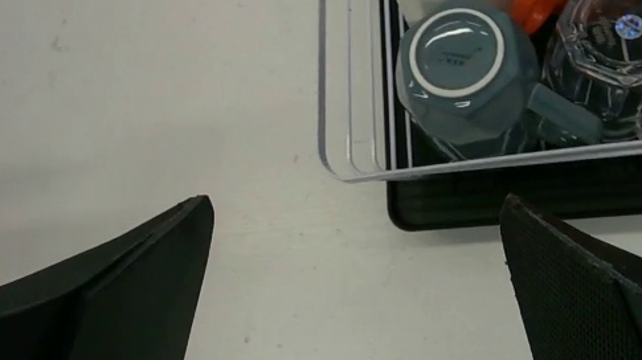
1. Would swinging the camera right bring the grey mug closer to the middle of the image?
Yes.
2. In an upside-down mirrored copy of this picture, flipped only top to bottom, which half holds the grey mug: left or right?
Right.
